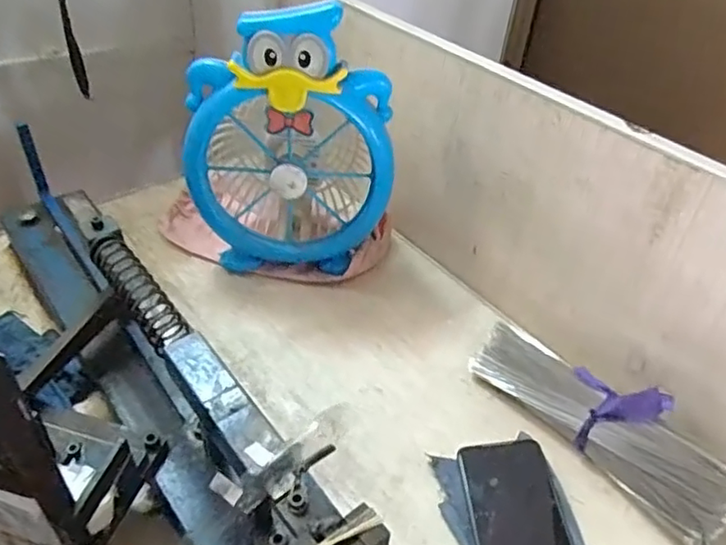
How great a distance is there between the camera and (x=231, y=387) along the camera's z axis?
423mm

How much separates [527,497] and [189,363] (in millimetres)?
306

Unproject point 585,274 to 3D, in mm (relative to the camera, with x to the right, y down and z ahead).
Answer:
(225, 2, 614)

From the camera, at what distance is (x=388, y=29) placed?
694 mm

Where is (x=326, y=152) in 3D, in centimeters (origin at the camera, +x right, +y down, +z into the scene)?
(-4.7, -15.4, 78.2)

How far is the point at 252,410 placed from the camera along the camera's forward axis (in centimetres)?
41.1

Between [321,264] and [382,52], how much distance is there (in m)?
0.264

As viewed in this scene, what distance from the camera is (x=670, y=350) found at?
1.843 ft

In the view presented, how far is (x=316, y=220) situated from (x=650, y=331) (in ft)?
1.346

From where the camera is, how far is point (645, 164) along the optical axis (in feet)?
1.697

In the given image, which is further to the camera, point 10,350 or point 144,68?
point 144,68

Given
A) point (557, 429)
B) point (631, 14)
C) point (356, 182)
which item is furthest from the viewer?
point (631, 14)

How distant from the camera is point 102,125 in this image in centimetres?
112.5

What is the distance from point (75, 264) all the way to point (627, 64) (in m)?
1.250

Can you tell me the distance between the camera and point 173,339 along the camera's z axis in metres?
0.458

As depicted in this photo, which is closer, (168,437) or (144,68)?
(168,437)

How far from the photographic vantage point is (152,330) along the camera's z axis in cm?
46.9

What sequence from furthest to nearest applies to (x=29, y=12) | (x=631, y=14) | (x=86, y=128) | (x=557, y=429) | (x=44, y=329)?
1. (x=631, y=14)
2. (x=86, y=128)
3. (x=29, y=12)
4. (x=44, y=329)
5. (x=557, y=429)

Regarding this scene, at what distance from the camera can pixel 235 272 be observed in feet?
2.442

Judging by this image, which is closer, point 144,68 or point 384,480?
point 384,480

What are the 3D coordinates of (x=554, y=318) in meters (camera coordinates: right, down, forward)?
(0.211, 0.051, 0.666)

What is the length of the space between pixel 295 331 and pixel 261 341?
4.1 cm

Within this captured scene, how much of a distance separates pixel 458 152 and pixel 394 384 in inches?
10.54
